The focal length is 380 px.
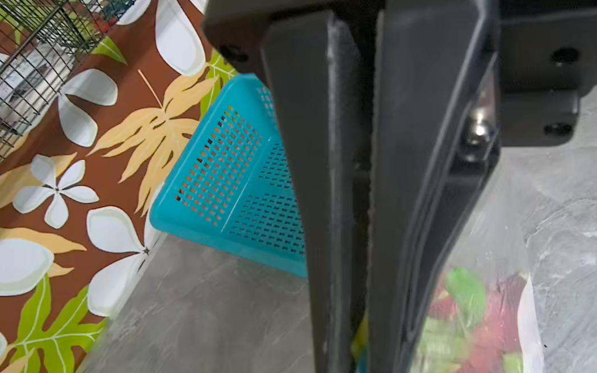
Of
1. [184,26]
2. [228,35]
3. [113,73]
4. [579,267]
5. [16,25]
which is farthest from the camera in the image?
[184,26]

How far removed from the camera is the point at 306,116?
88mm

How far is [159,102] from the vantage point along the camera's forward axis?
0.691 m

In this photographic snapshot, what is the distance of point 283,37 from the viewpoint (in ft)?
0.299

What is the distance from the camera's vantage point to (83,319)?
0.651m

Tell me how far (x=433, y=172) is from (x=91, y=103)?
2.084 feet

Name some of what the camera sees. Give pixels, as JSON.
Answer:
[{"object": "zip-top bag", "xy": [493, 226]}]

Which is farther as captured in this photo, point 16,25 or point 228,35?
point 16,25

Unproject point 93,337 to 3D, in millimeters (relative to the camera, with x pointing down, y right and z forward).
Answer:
(236, -328, 669)

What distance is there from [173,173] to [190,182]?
0.027 metres

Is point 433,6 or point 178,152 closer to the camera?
point 433,6

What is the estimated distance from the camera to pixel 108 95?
63.0 cm

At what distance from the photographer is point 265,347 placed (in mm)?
490

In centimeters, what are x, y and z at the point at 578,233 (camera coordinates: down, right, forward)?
(4.9, 31.3, 38.0)

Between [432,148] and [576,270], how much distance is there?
0.407 meters

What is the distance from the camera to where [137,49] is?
2.145 ft

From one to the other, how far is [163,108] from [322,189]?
661 millimetres

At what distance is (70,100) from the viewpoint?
0.595 metres
